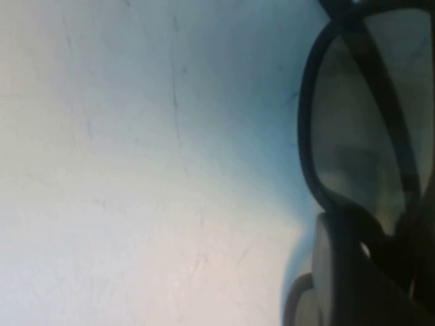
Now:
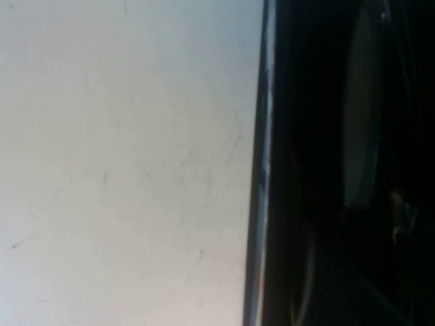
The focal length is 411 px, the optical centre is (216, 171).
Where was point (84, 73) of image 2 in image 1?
out of view
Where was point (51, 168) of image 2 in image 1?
out of view
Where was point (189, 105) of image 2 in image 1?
out of view
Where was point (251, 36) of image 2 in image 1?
out of view
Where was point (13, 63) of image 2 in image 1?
out of view
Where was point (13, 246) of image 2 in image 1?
out of view
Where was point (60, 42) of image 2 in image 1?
out of view
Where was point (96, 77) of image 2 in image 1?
out of view
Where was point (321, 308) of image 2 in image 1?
on the gripper
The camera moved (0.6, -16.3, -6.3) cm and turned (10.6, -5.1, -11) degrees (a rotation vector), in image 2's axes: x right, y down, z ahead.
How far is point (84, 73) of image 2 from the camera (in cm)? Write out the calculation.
Match in image 1: out of view, so can't triangulate
Depth by eye ≈ 15.3 cm
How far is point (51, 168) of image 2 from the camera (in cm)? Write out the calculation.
Match in image 1: out of view, so can't triangulate
Depth by eye ≈ 15.8 cm
